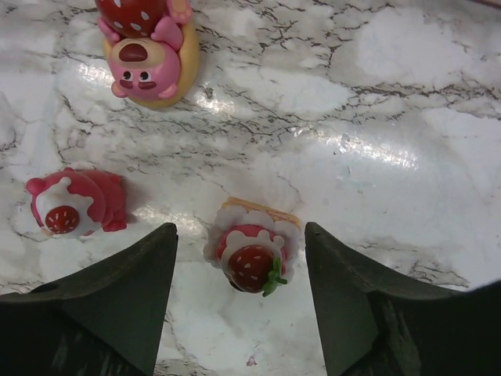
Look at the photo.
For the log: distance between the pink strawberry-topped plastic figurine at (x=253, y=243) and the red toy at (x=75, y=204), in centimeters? 8.8 cm.
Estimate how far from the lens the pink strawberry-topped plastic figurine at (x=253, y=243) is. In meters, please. 0.143 m.
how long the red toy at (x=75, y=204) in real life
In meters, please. 0.053 m.
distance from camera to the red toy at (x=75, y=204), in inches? 5.8 in.
